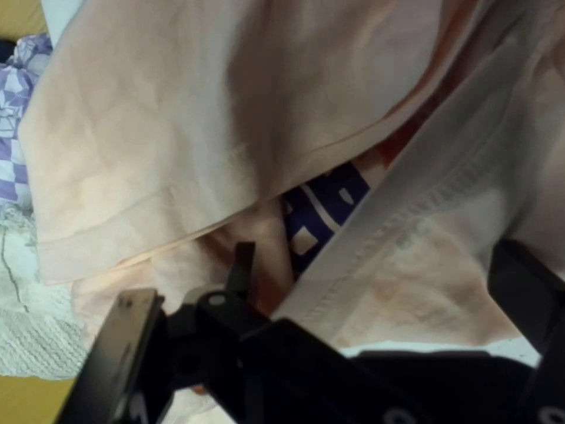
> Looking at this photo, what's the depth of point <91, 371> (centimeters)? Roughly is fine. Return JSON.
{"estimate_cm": 9}
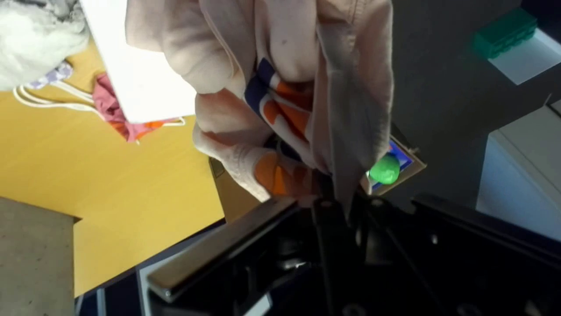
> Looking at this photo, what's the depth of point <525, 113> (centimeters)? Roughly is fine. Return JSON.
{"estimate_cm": 336}
